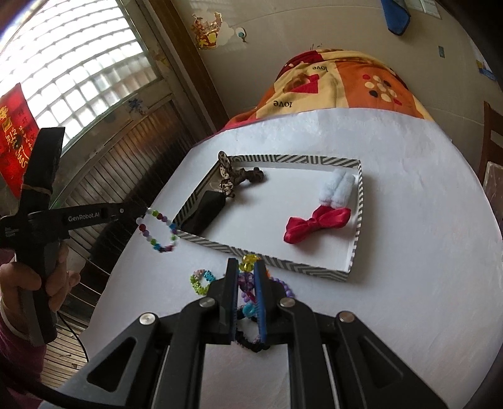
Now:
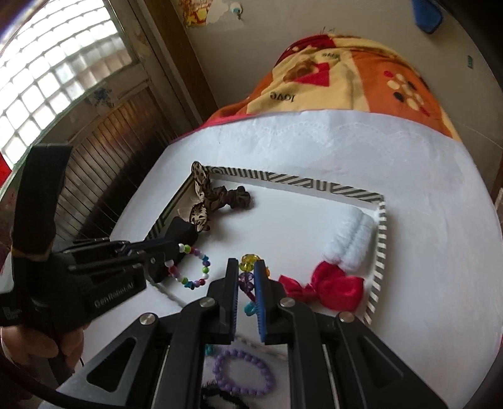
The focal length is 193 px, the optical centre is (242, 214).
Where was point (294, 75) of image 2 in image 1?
[291, 86]
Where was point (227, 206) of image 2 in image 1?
[246, 181]
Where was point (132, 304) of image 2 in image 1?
[168, 261]
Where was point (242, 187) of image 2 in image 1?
[257, 168]
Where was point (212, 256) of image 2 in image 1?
[238, 214]
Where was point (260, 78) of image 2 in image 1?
[264, 90]
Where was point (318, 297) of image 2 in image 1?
[319, 224]
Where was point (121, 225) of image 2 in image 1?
[154, 208]
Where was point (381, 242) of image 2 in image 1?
[361, 187]
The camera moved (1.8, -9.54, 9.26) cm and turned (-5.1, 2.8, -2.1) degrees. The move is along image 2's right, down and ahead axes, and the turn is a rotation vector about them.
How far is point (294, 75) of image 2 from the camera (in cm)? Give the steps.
Same point in image 1: (291, 86)
Lens distortion: too large to triangulate
Depth ≈ 36.5 cm
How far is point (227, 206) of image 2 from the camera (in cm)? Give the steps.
Same point in image 1: (246, 181)
Lens distortion: small
Corrected for the turn = (246, 181) rotated by (5.1, -2.8, 2.1) degrees = (238, 163)
Shift in y = 163 - 206 = -43 px
Pixels from centre = 163 - 214 = -51 px
Depth = (focal length × move down - pixels from centre × move ahead) / shift = (193 × (-9.54) - (-51) × 9.26) / (-43) = (-1841.22 - (-472.26)) / (-43) = -1368.96 / (-43) = 31.8 cm
